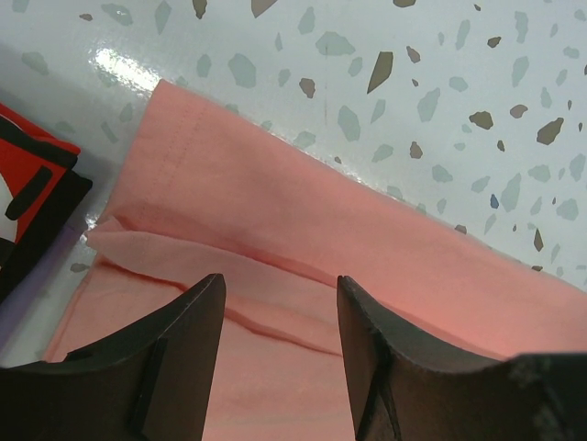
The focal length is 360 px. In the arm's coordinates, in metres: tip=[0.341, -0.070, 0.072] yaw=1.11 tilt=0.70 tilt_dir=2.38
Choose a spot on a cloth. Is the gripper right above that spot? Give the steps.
Cloth: pixel (215, 197)
Where the gripper would land: (258, 248)
Error right in the image ~ -0.023 m
Error up in the image ~ 0.030 m
Image right, in the arm's axes = (cos(yaw), sin(yaw)) = (cos(1.11), sin(1.11)) = (0.445, 0.896)
Image up, in the arm's axes = (-sin(yaw), cos(yaw)) = (-0.896, 0.445)
Move = error right * image right + error up * image up = -0.023 * (0.445, 0.896) + 0.030 * (-0.896, 0.445) = (-0.037, -0.007) m
New position = tip + move = (0.341, -0.070) + (-0.037, -0.007) = (0.304, -0.077) m
Distance to move = sqrt((-0.037)**2 + (-0.007)**2) = 0.038 m
Lined up (within 0.02 m)? 0.038 >= 0.02, so no
